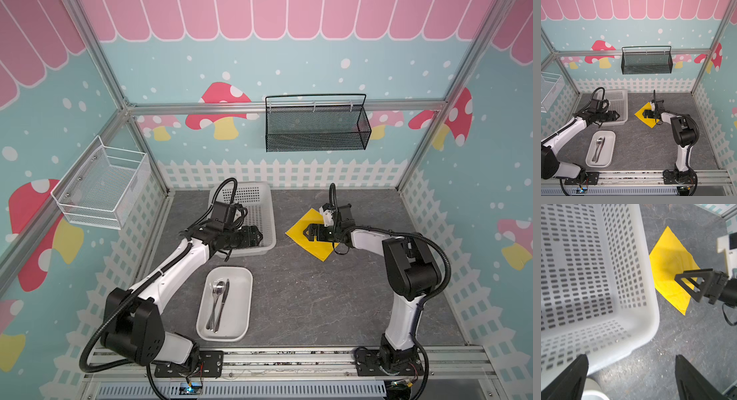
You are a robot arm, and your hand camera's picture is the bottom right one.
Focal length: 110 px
Prompt: By how much should the gripper move forward to bring its tips level with the white perforated basket seen at (650, 314) in cm? Round it.
Response: 9

